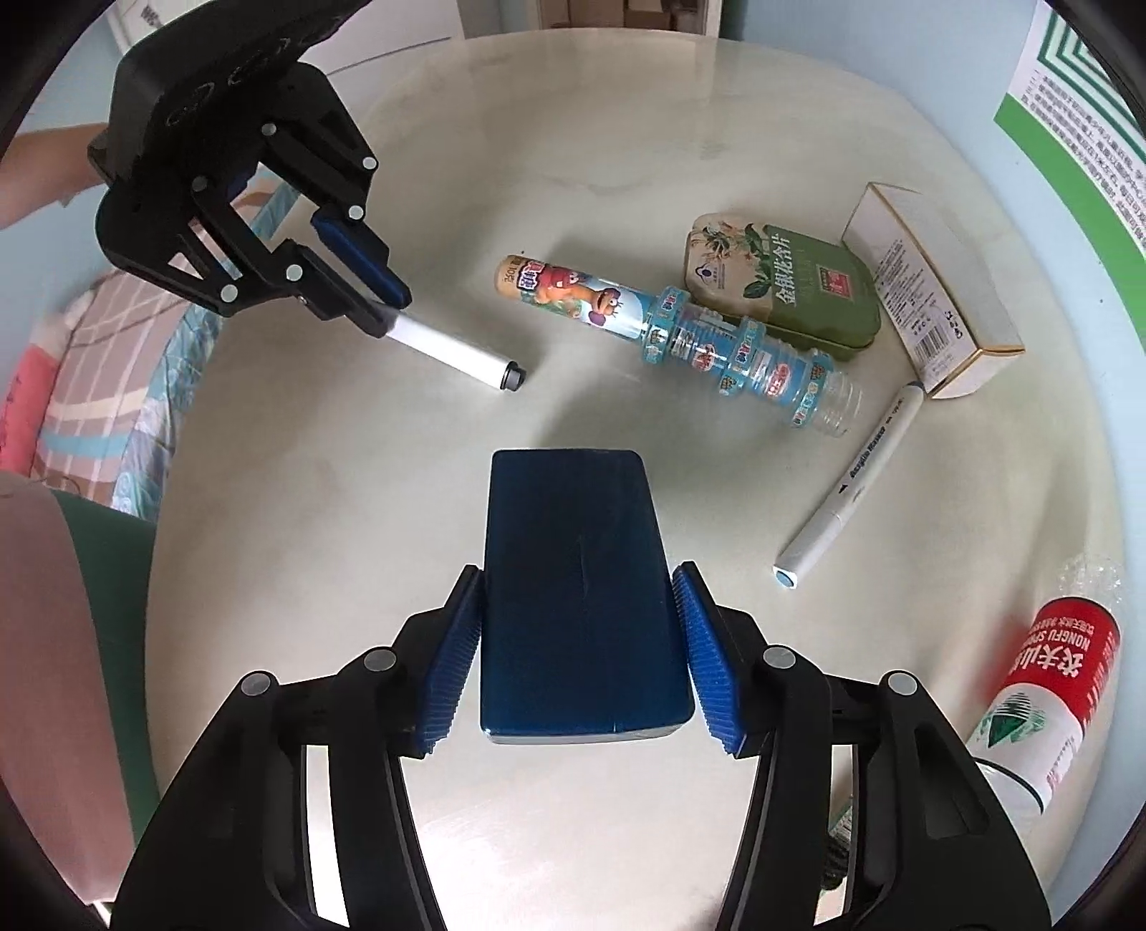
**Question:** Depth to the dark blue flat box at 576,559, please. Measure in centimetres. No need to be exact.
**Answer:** 11

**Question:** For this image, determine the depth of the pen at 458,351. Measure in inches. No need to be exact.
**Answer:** 7

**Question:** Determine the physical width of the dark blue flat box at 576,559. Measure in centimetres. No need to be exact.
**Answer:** 5

